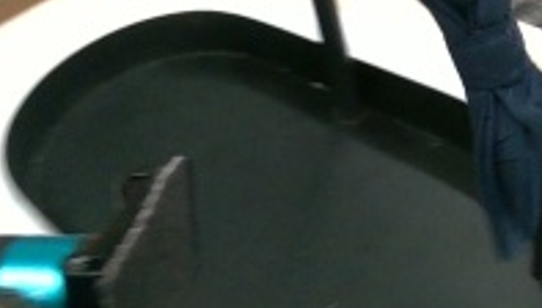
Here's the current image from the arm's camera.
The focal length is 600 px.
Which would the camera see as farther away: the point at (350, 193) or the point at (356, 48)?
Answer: The point at (356, 48)
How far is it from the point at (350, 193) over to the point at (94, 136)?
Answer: Approximately 0.153 m
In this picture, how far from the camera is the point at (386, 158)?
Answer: Approximately 0.278 m
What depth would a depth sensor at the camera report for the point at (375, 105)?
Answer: Approximately 0.294 m
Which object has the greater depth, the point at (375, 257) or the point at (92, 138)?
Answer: The point at (92, 138)
